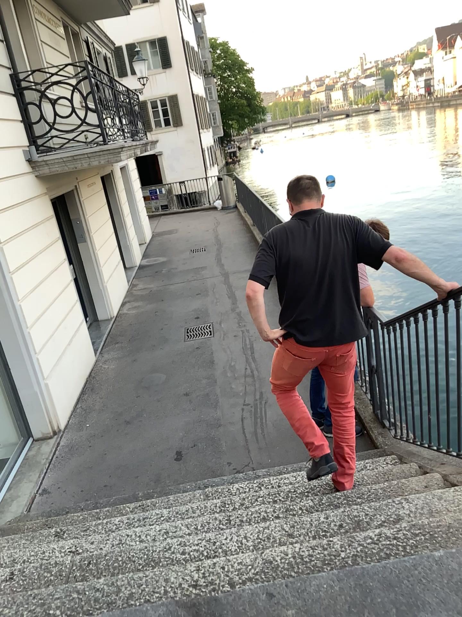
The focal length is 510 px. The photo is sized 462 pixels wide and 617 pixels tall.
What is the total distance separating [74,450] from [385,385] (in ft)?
9.43

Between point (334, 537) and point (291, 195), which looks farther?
point (291, 195)

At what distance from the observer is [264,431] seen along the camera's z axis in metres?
4.61

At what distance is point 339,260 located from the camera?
7.97 ft

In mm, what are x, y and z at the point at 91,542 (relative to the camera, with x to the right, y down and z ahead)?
(-700, 1173, 2566)

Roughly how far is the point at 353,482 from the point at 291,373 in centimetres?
68

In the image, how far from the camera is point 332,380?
273 centimetres

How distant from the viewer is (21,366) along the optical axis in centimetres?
478

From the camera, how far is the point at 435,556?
1604 millimetres

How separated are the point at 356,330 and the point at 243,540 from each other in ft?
3.66

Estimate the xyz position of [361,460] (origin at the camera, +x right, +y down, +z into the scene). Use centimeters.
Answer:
(84, 100, 334)

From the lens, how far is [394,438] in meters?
3.56

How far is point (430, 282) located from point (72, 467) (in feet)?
11.4

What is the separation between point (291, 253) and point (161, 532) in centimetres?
152

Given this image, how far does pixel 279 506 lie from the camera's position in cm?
264

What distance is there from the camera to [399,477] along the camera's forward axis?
2.80 meters

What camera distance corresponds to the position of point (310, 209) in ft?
8.18

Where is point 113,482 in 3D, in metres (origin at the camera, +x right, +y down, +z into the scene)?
(-0.95, 1.40, 4.13)

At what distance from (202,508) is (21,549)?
960 mm

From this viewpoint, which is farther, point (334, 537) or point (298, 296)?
point (298, 296)
